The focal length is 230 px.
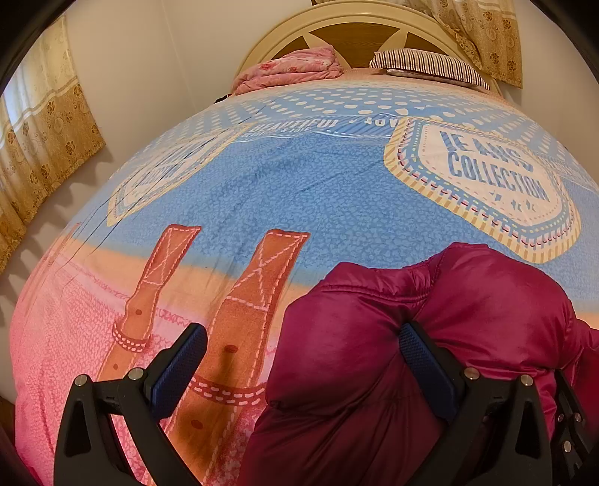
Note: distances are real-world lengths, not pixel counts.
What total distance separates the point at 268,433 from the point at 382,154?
0.927 feet

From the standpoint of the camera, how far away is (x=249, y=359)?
123 mm

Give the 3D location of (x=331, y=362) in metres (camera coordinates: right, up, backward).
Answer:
(0.014, -0.047, -0.096)

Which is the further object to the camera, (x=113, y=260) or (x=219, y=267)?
(x=113, y=260)

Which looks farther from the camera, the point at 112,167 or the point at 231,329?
the point at 112,167

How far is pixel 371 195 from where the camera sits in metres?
0.20

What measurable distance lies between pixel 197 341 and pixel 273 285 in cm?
6.9

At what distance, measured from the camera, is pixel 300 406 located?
0.09 m

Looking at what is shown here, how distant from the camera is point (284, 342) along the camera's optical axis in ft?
0.34

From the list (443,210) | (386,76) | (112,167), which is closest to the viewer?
(443,210)

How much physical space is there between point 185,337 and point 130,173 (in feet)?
1.92

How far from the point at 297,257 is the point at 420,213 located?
109mm

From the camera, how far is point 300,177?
233 millimetres

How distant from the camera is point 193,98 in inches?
59.00

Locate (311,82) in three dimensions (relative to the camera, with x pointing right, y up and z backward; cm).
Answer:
(4.1, 75.1, -78.4)

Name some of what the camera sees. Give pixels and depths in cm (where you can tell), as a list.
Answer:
- printed brown straps (239, 318): 14.1 cm
- magenta quilted puffer jacket (430, 336)
- bedspread (299, 179): 23.1 cm

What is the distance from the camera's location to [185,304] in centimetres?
15.6

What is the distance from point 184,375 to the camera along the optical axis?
78mm
